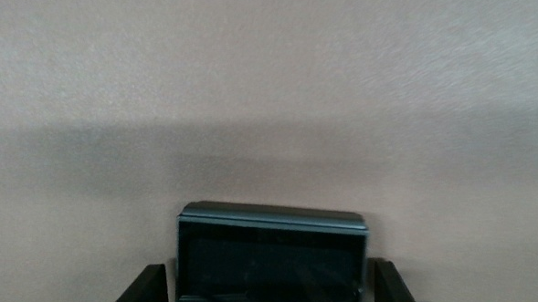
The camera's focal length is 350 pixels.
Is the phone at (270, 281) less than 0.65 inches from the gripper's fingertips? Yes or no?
No.

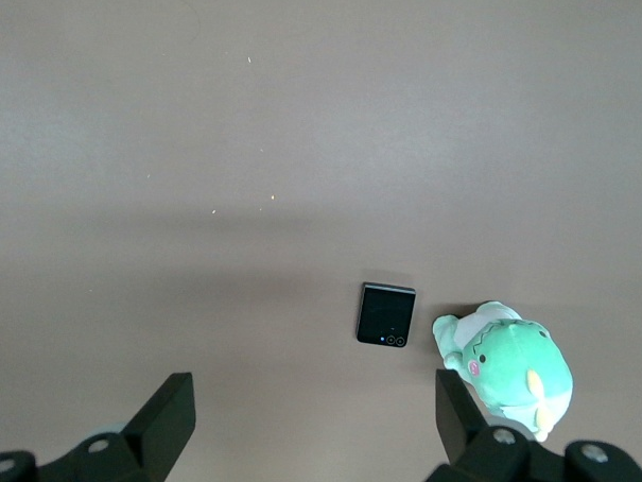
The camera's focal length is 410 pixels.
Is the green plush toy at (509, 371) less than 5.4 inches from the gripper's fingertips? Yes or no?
No.

